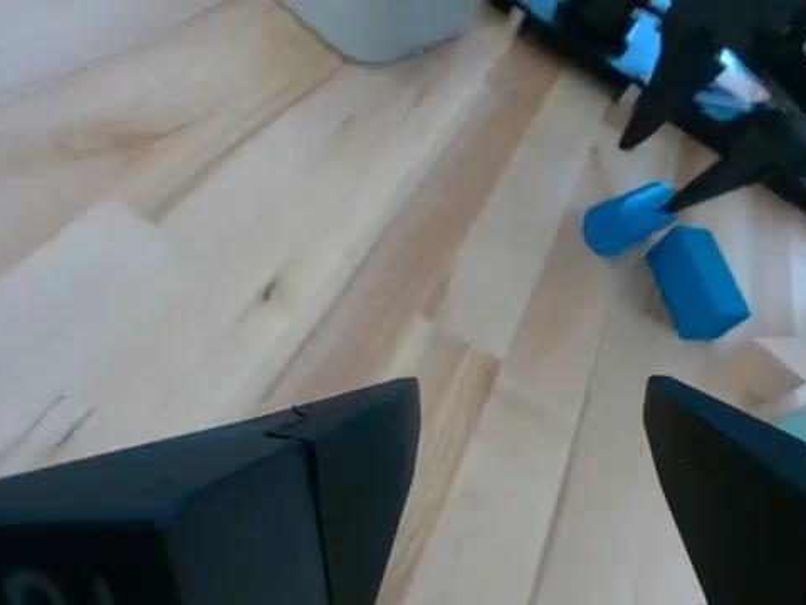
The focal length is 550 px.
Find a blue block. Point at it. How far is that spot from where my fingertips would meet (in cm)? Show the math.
Where the fingertips would meet: pixel (532, 402), depth ≈ 11.0 cm
Blue block: pixel (687, 263), depth ≈ 31.2 cm
Forward = object depth − fingertip depth = 31.2 − 11.0 = 20.2 cm
Right of the fingertips ≈ 10.8 cm
Down from the fingertips ≈ -4.5 cm
Total distance = √(forward² + right² + down²) = √(20.2² + 10.8² + (-4.5)²) = 23.3 cm
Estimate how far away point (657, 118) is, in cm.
33.0
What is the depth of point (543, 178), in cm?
33.7
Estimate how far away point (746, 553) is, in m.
0.073
